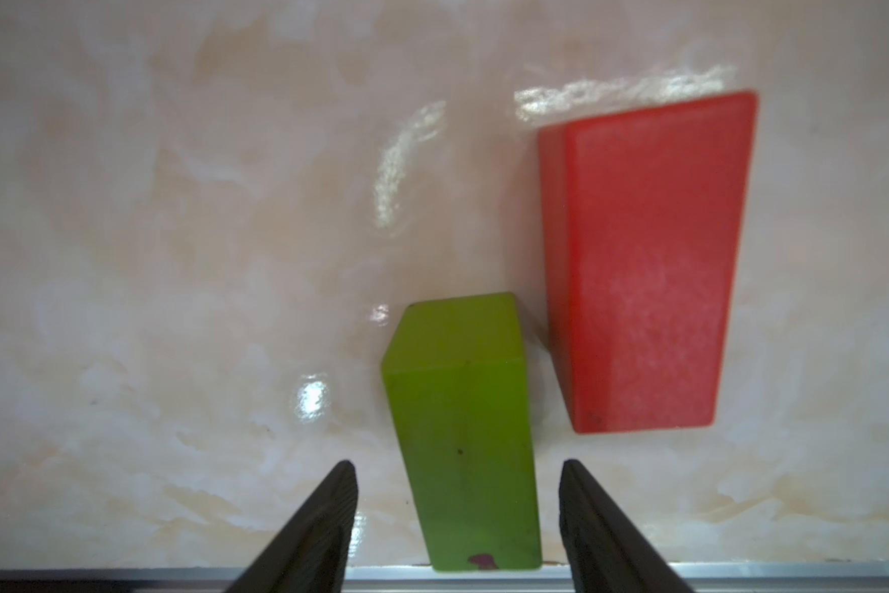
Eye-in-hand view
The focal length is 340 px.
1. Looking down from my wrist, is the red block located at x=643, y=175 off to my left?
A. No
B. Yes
A
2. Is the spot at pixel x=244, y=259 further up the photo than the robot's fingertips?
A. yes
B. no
A
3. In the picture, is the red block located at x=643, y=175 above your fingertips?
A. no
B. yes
B
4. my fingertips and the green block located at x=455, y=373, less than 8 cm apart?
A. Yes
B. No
A
